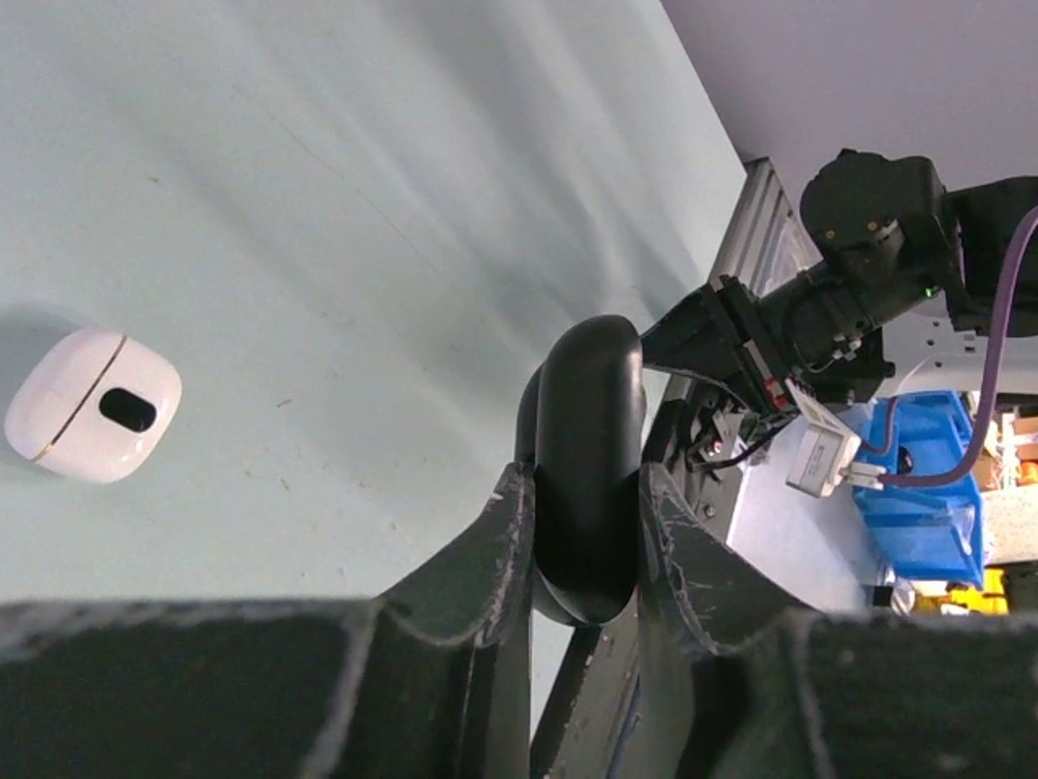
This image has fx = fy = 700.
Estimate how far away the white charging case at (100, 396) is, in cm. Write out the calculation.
Physical size ~ 5.2 cm
Opposite edges: (52, 470), (136, 343)
Size in pixels = sqrt((136 - 52)**2 + (470 - 343)**2) = 152 px
Depth = focal length * physical size / size in pixels = 700 * 5.2 / 152 = 23.9 cm
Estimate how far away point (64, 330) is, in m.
0.260
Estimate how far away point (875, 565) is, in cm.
96.0
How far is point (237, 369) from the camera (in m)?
0.309
